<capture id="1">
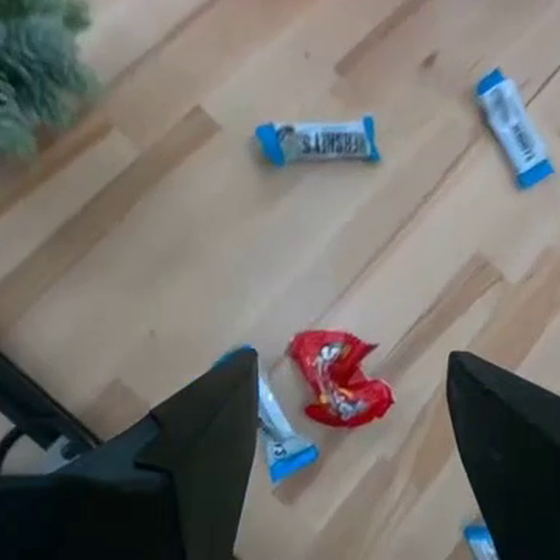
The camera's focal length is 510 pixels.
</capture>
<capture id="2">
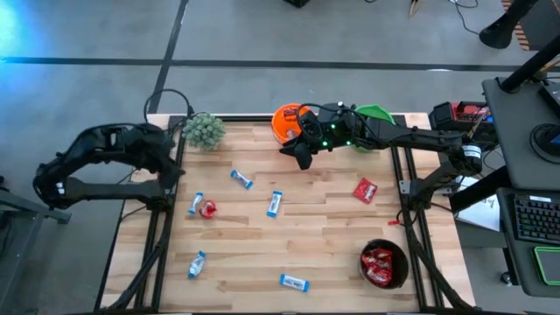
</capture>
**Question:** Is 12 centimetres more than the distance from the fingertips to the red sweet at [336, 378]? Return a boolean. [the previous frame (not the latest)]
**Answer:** False

